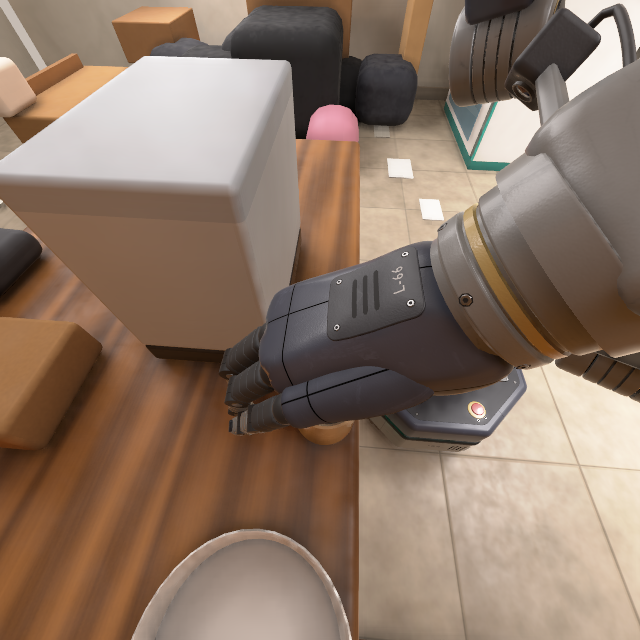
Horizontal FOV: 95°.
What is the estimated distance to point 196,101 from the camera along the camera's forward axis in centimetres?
24.0

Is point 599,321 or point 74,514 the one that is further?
point 74,514

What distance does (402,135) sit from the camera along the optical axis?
7.512 feet

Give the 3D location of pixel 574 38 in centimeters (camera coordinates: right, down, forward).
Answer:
(10.1, -11.1, 11.6)

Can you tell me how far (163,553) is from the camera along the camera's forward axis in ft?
0.861

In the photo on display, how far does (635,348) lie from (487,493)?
1088mm

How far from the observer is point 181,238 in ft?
0.663

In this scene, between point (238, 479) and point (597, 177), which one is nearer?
point (597, 177)

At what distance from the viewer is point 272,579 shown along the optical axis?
0.250 meters

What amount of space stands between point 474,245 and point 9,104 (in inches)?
82.24

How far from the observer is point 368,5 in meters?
2.288

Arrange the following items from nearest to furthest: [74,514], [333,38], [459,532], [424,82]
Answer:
[74,514] → [459,532] → [333,38] → [424,82]

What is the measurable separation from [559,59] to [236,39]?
235.2 centimetres

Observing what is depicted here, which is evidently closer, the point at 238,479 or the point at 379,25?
the point at 238,479

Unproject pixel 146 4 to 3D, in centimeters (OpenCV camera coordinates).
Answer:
(-141.1, -256.6, 238.2)

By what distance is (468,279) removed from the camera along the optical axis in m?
0.084

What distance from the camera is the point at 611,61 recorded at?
1.504 meters

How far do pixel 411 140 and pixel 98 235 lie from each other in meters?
2.572

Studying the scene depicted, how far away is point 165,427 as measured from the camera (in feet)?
1.065

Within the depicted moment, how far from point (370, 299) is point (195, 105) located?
236 millimetres

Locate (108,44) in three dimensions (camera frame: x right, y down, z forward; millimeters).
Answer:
(-1884, -2454, 2609)

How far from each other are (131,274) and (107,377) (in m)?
0.193

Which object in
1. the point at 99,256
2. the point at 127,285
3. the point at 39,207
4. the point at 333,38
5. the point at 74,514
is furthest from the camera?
the point at 333,38
